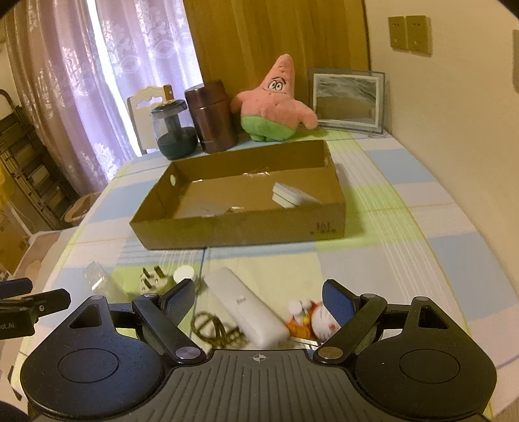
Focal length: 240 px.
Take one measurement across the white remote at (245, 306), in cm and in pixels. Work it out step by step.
Actual size ~ 3.7 cm
Edge pixels: (233, 319), (256, 296)
Apparent size = sqrt((256 - 233)**2 + (319 - 296)**2) = 33 px
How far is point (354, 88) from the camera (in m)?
0.536
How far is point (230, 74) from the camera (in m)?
0.590
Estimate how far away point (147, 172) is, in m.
0.637
